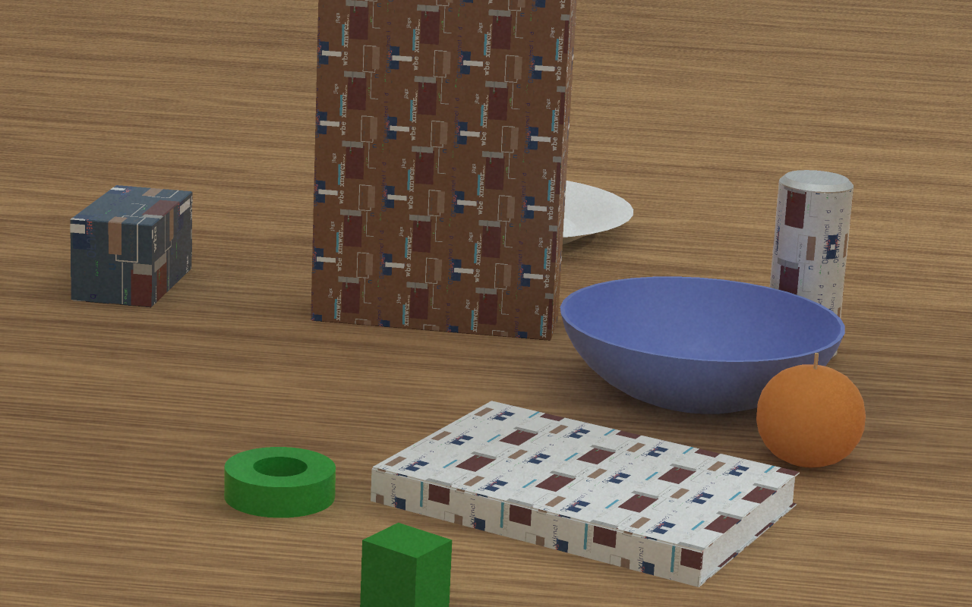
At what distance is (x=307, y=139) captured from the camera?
2.192m

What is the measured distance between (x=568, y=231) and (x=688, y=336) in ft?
1.124

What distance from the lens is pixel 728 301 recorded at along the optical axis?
61.54 inches

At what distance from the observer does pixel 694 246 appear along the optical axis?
186.4cm

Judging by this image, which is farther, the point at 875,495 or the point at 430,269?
the point at 430,269

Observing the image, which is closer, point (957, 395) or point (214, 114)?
point (957, 395)

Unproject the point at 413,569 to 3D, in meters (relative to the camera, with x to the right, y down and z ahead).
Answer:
(-0.037, 0.137, 1.109)

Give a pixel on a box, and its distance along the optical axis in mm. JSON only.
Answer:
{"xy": [130, 246], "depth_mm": 1611}

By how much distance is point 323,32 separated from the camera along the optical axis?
1.547 m

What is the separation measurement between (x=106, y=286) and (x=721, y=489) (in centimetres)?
56.7

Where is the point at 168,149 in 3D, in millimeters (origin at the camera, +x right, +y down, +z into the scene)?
(-312, -152, 2124)

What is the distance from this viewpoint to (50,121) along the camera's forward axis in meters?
2.220

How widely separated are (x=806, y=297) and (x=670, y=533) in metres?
0.394

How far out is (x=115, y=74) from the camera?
8.093 ft

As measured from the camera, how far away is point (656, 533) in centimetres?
119.7

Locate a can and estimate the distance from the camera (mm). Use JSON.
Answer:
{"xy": [812, 236], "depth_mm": 1533}

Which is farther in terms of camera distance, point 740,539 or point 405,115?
point 405,115

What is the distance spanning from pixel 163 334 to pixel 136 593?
444 millimetres

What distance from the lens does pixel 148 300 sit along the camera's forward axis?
63.84 inches
